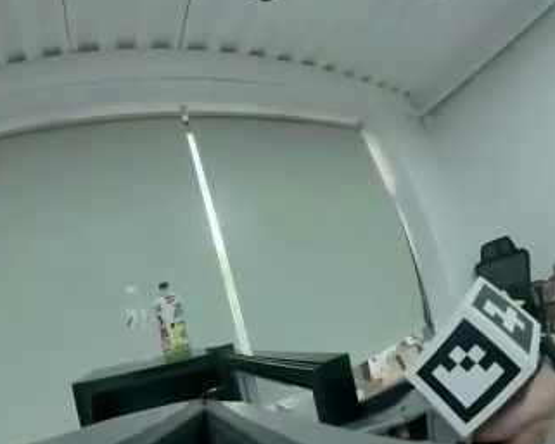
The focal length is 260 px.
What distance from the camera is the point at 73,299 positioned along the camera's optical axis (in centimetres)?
97.9

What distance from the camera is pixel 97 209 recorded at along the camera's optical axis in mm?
1228

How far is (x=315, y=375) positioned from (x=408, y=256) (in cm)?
231.2

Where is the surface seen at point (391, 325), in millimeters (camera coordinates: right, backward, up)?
(883, -1888, -731)

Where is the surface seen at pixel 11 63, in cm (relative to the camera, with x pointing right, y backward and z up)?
(-158.5, -105.6, 117.5)

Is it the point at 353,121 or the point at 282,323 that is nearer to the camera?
the point at 282,323

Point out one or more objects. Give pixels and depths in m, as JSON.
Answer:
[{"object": "fridge", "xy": [166, 384], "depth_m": 0.489}]

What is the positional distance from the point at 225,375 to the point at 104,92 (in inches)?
71.18

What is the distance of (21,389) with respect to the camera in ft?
2.193

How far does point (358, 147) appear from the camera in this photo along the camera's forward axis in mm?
2562

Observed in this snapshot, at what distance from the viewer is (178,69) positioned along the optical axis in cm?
164.8

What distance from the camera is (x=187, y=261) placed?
1352 mm

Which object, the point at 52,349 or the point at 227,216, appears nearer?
the point at 52,349

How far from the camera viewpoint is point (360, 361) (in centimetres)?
163.4

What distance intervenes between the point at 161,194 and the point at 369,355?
1.718m

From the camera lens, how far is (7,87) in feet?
3.375

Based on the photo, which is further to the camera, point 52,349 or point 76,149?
point 76,149

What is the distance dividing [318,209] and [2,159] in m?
2.158
